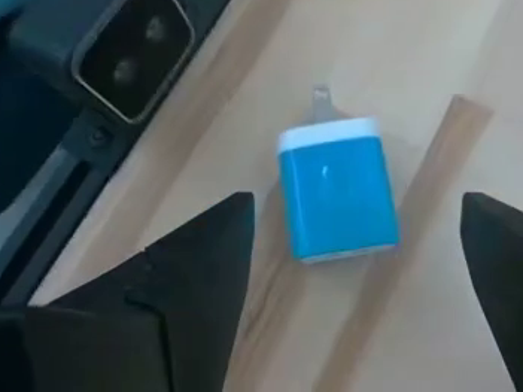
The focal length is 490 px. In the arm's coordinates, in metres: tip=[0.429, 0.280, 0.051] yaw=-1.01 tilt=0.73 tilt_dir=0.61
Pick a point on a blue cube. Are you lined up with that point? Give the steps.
Blue cube: at (336, 182)
Going straight down, the gripper lands at: (355, 231)
Offset right in the image: about -0.005 m
Offset up in the image: about 0.014 m
Image right, in the arm's axes = (cos(yaw), sin(yaw)) = (cos(-1.01), sin(-1.01)) = (0.532, -0.847)
Image up, in the arm's axes = (-sin(yaw), cos(yaw)) = (0.847, 0.532)
Move = offset right * image right + offset up * image up = -0.005 * (0.532, -0.847) + 0.014 * (0.847, 0.532) = (0.009, 0.012) m
New position = tip + move = (0.429, 0.280) + (0.009, 0.012) = (0.438, 0.292) m
Length of the move = sqrt(0.009^2 + 0.012^2) = 0.015 m
Lined up (within 0.02 m)? 0.015 < 0.02, so yes
